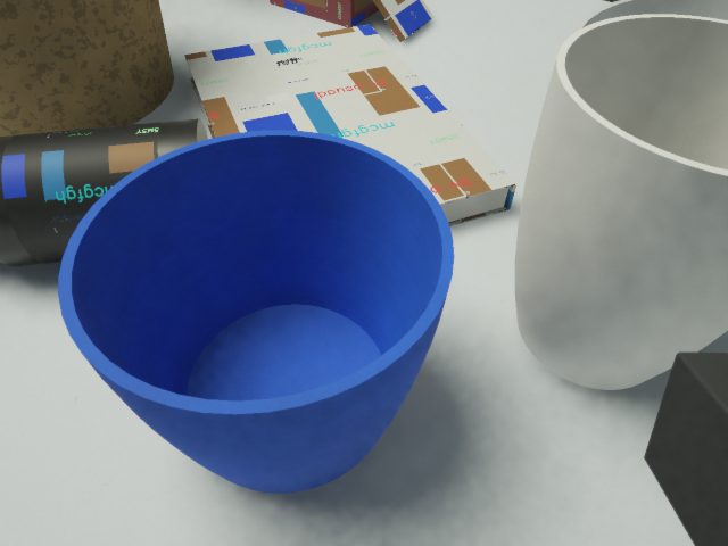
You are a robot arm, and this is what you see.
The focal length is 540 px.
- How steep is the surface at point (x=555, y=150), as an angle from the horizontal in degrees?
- 89 deg
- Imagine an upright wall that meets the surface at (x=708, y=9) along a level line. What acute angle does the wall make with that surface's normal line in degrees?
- 80 deg
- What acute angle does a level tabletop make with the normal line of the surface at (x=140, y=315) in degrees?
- 9 deg
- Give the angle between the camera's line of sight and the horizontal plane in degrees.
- 48 deg
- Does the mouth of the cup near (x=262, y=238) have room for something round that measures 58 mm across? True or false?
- true
